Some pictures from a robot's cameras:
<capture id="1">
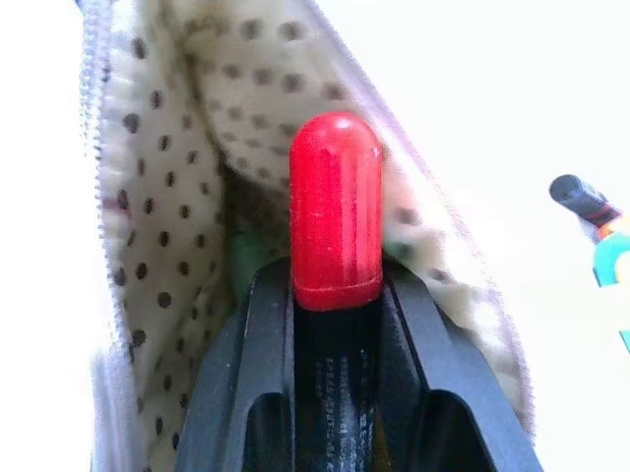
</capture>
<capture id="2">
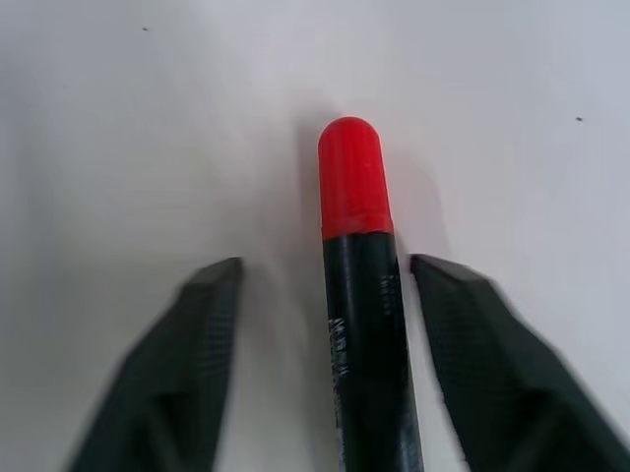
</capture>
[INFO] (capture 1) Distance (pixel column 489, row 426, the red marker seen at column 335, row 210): 1.6 inches.
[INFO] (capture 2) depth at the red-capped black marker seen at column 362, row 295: 3.5 inches.
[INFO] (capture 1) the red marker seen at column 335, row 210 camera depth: 2.7 inches.
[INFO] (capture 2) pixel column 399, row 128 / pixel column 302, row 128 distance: 1.1 inches.
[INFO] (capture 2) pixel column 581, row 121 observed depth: 4.9 inches.
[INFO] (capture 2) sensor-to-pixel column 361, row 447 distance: 3.1 inches.
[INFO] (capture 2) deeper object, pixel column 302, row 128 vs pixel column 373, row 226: Pixel column 302, row 128.
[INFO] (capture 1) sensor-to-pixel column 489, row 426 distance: 2.2 inches.
